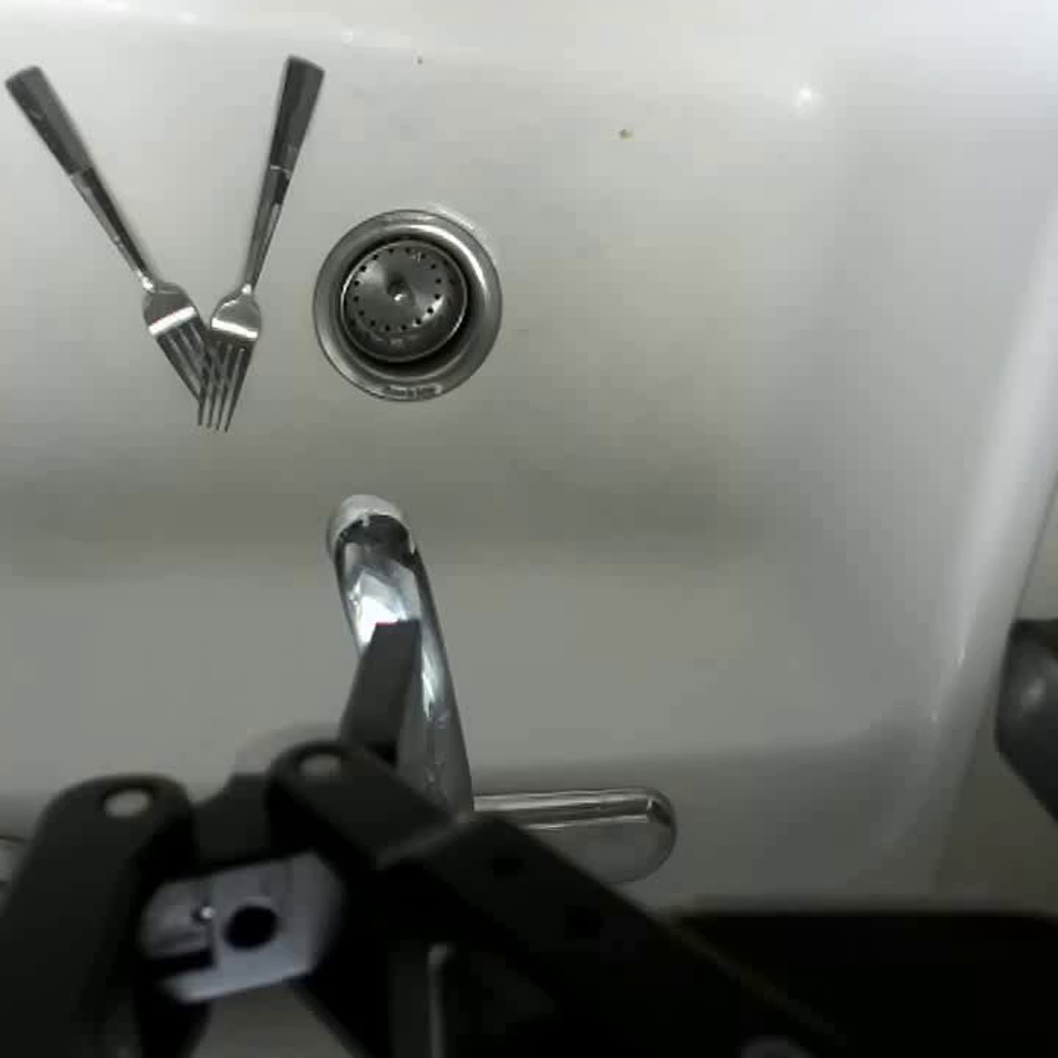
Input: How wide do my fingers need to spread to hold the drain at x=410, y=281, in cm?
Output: 11.1 centimetres
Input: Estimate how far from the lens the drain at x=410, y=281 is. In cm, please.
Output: 63.9 centimetres
